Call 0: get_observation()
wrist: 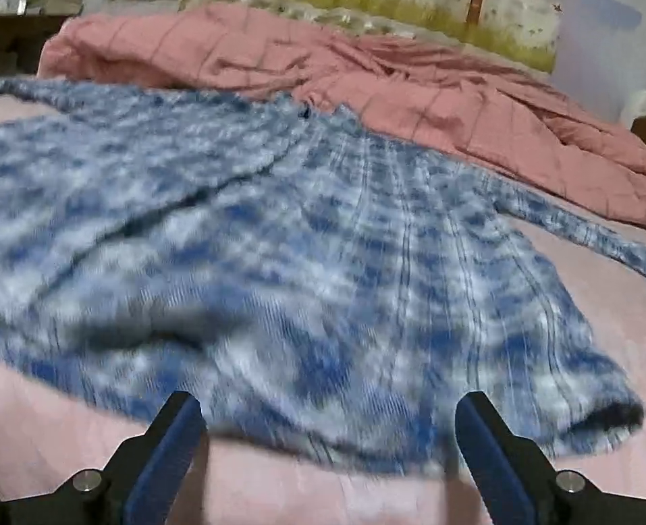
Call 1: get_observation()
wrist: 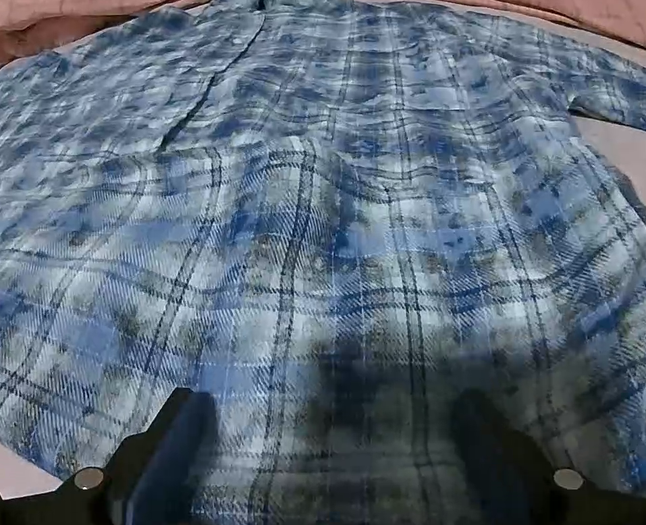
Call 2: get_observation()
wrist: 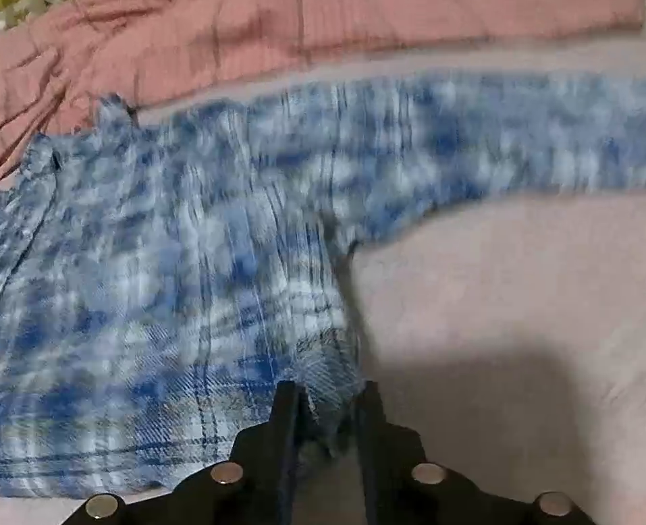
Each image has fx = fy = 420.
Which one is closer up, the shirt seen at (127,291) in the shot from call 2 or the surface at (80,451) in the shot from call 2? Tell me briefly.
The surface at (80,451) in the shot from call 2, it seems.
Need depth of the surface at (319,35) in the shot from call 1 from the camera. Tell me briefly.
I'd estimate 15.0 in.
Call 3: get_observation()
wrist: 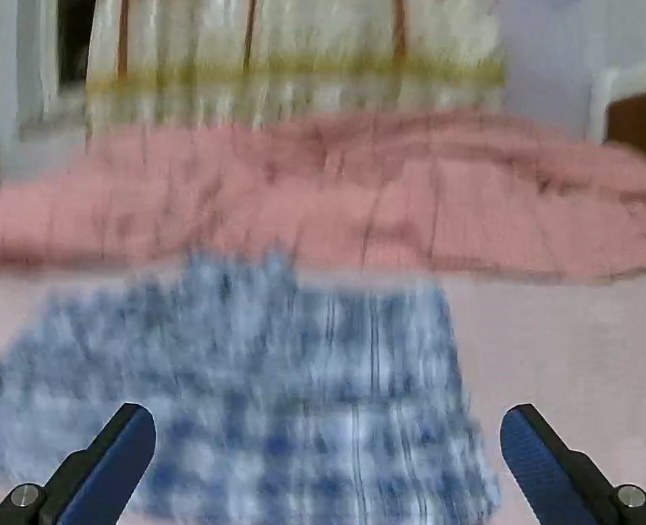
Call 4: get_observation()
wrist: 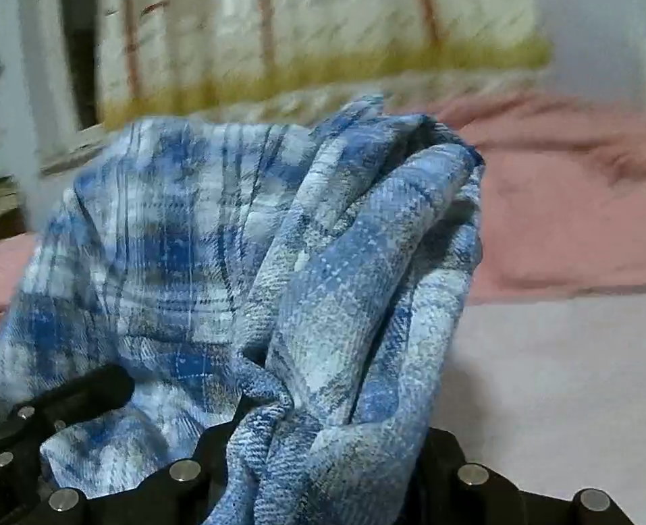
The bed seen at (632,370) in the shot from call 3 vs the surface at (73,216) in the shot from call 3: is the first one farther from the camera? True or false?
false
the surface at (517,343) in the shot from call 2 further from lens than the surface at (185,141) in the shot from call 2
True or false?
false
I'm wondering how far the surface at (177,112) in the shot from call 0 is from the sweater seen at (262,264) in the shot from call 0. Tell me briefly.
19.3 in or so.
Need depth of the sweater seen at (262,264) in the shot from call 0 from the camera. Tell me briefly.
Roughly 8.0 in.
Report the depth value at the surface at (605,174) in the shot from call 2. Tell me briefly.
It's about 7.9 in away.
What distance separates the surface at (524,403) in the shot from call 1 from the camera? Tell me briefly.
Looks like 4.2 in.
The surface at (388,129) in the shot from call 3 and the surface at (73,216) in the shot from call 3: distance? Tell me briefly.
About 26.3 in apart.
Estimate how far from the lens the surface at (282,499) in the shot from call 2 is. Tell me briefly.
I'd estimate 2.7 in.
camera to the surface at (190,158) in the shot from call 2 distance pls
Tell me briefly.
Looks like 12.6 in.
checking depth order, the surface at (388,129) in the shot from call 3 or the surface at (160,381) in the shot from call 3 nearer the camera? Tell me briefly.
The surface at (160,381) in the shot from call 3, I think.
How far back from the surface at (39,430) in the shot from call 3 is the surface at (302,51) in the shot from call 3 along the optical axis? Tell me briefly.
Something like 31.0 in.
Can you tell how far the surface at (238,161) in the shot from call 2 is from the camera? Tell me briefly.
Roughly 11.4 in.
